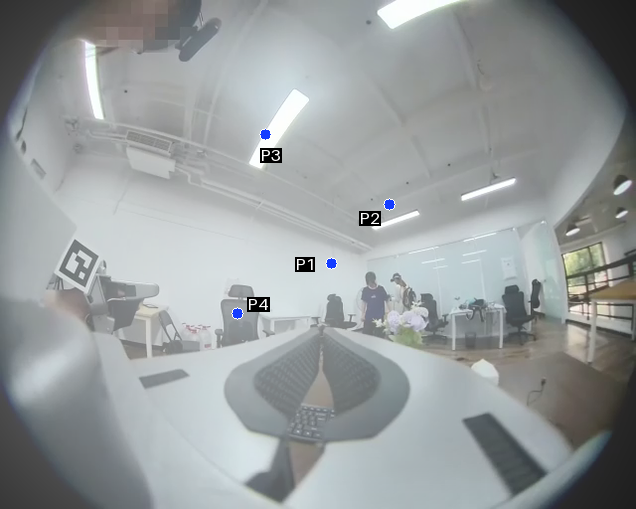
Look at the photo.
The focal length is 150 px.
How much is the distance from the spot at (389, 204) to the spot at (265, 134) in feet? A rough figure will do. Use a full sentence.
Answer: The distance of the spot at (389, 204) from the spot at (265, 134) is about 10 ft.
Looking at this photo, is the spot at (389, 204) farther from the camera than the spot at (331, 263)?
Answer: No
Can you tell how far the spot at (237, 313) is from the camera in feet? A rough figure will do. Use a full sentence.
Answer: Relative to the camera, the spot at (237, 313) sits at a depth of 5 ft.
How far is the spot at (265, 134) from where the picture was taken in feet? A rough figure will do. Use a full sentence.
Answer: In camera coordinates, the spot at (265, 134) has a depth of 4 ft.
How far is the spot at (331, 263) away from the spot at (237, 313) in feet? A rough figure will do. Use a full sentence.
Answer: The vector from the spot at (331, 263) to the spot at (237, 313) has a length of 9 ft.
